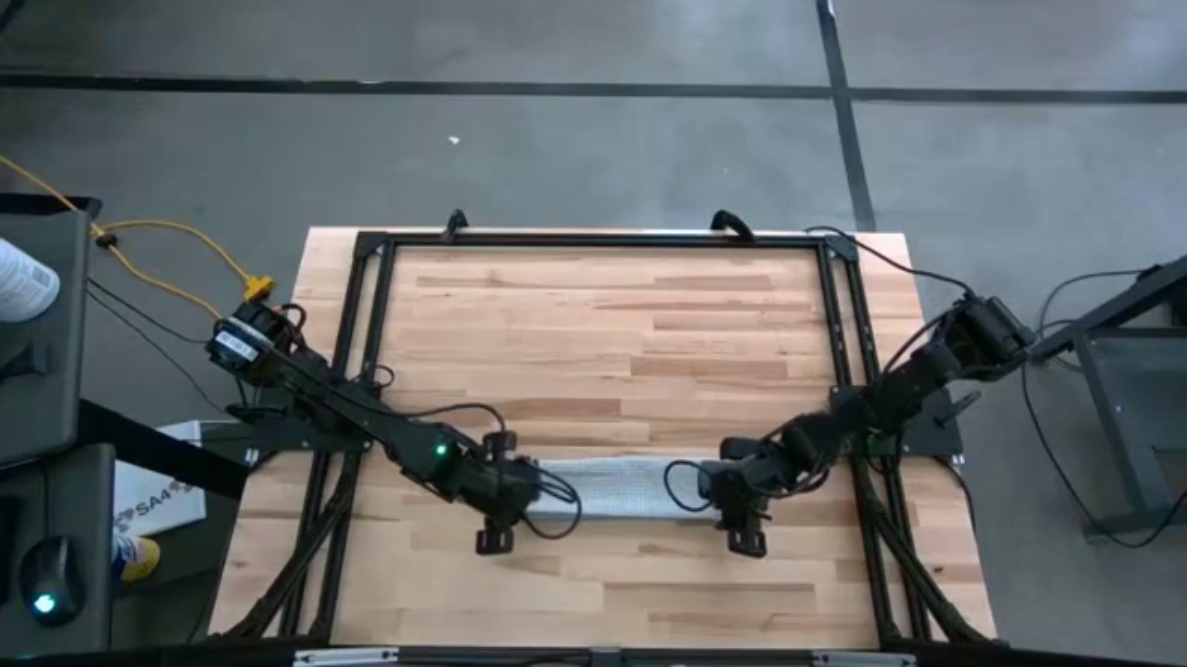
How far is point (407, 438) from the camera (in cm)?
71.9
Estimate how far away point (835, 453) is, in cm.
73.9
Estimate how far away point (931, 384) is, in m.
0.68
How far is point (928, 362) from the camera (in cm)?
67.6
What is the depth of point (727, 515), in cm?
89.0
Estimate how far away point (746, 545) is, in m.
0.83
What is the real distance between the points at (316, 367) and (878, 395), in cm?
65.9
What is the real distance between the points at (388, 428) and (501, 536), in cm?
23.8
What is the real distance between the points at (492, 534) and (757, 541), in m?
0.38
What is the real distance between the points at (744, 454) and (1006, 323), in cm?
40.4
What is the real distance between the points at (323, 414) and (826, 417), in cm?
71.4
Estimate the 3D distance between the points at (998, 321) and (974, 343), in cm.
3.5
